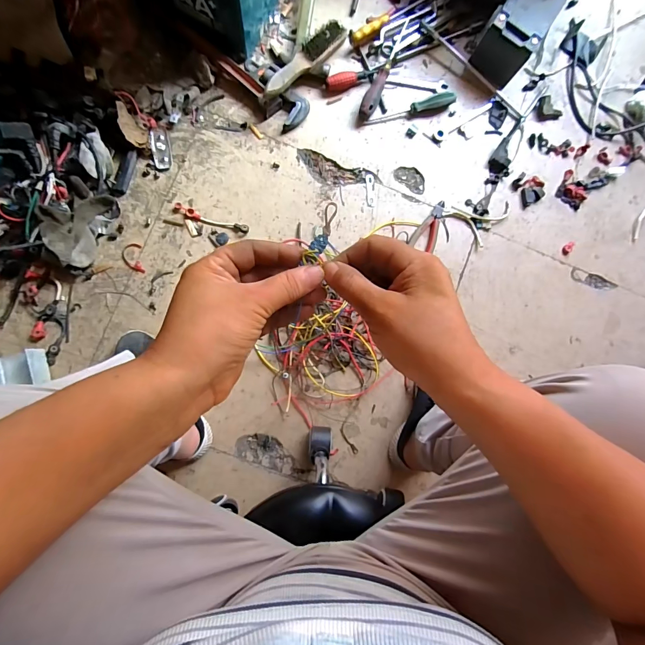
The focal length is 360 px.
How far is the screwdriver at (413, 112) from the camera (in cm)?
72.7
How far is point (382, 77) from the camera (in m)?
0.711
